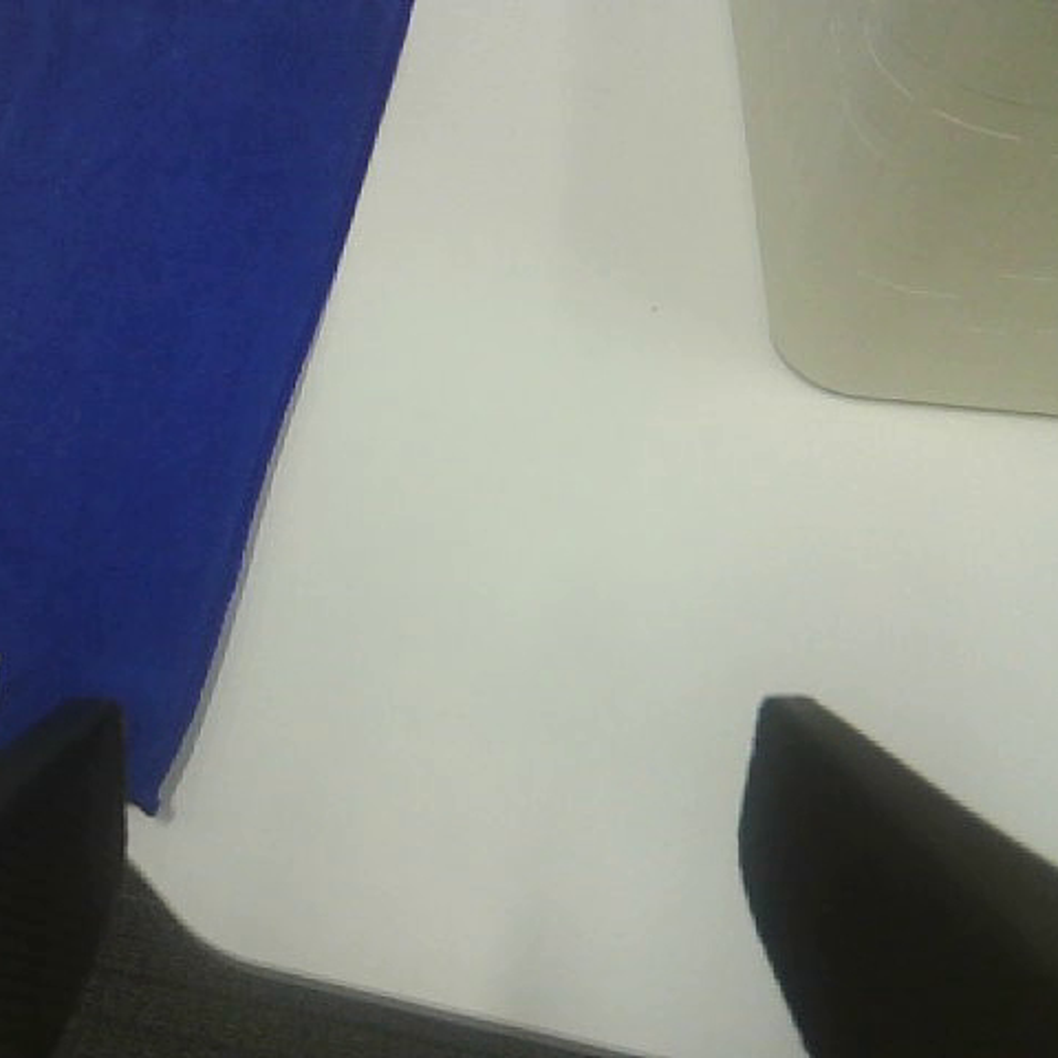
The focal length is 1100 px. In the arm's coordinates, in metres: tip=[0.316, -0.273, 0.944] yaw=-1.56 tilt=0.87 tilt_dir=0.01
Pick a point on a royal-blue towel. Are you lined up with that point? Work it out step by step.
Royal-blue towel: pixel (40, 230)
Going straight down, the gripper lands at: (414, 981)
Gap right in the picture ≈ -0.155 m
Gap up in the picture ≈ 0.287 m
Picture right, in the arm's axes = (cos(yaw), sin(yaw)) = (cos(-1.56), sin(-1.56)) = (0.011, -1.000)
Picture up, in the arm's axes = (-sin(yaw), cos(yaw)) = (1.000, 0.011)
Move = gap right × picture right + gap up × picture up = -0.155 × (0.011, -1.000) + 0.287 × (1.000, 0.011) = (0.285, 0.158) m
Goal = tip + move = (0.316, -0.273) + (0.285, 0.158) = (0.601, -0.115) m
Length of the move = √(0.285² + 0.158²) = 0.326 m
Lined up (within 0.02 m)? 0.326 ≥ 0.02, so no
